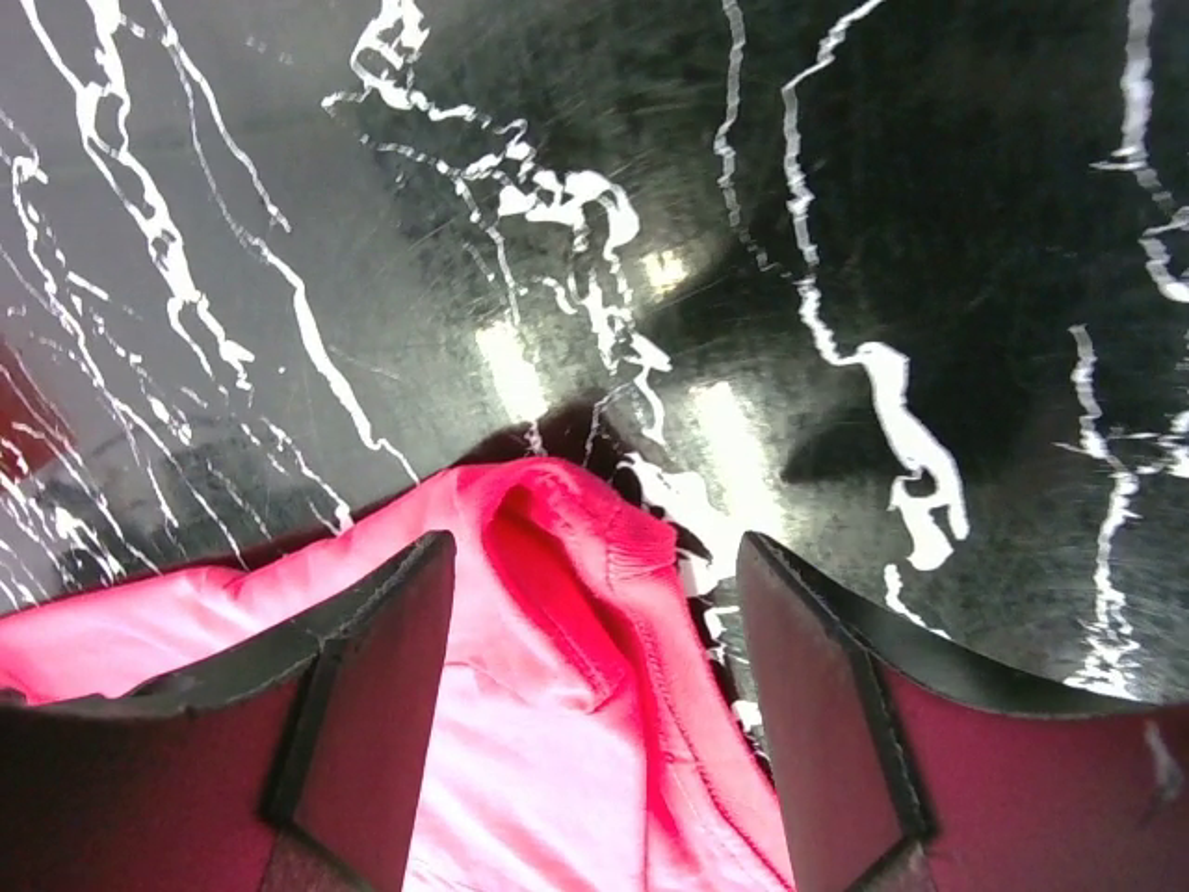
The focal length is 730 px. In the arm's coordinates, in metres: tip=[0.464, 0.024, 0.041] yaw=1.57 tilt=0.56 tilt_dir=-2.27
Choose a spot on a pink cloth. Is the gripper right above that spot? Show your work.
Pink cloth: at (591, 766)
Where the gripper would land: (651, 476)
Offset right in the picture ≈ -0.013 m
Offset up in the picture ≈ -0.102 m
Picture right, in the arm's axes = (cos(yaw), sin(yaw)) = (cos(1.57), sin(1.57)) = (0.001, 1.000)
Picture up, in the arm's axes = (-sin(yaw), cos(yaw)) = (-1.000, 0.001)
Move = offset right * picture right + offset up * picture up = -0.013 * (0.001, 1.000) + (-0.102) * (-1.000, 0.001) = (0.102, -0.013) m
New position = tip + move = (0.464, 0.024) + (0.102, -0.013) = (0.566, 0.011) m
Length of the move = sqrt(0.102^2 + (-0.013)^2) = 0.103 m
Lined up (within 0.02 m)? 0.103 >= 0.02, so no
